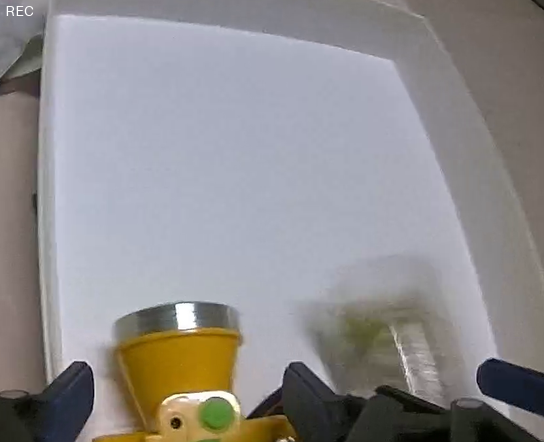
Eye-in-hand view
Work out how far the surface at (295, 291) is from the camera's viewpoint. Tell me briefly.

24.8 centimetres, roughly.

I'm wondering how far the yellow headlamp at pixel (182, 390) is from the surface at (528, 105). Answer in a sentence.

I'd say 55.2 centimetres.

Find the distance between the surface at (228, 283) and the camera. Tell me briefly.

About 23.4 centimetres from the camera.

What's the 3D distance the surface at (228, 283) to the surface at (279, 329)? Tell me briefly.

3.3 centimetres or so.

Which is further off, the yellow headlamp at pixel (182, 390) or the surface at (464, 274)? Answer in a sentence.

It would be the surface at (464, 274).

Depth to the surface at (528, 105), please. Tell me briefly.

About 53.3 centimetres.

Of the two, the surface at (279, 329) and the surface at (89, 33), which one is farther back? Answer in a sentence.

The more distant is the surface at (89, 33).

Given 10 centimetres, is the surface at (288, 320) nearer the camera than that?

no

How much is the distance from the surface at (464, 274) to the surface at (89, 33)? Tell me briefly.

approx 28.9 centimetres

